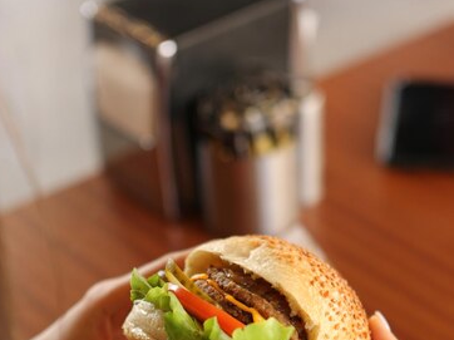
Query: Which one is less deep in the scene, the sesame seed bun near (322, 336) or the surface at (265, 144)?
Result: The sesame seed bun near (322, 336).
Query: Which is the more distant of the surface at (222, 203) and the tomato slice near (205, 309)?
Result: The surface at (222, 203).
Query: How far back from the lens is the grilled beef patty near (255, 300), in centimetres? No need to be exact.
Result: Roughly 63 centimetres.
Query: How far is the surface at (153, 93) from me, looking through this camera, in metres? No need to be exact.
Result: Roughly 0.88 metres.
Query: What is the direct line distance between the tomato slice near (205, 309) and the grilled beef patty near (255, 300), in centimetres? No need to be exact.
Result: Roughly 3 centimetres.
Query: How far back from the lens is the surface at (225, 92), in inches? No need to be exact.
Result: Roughly 35 inches.
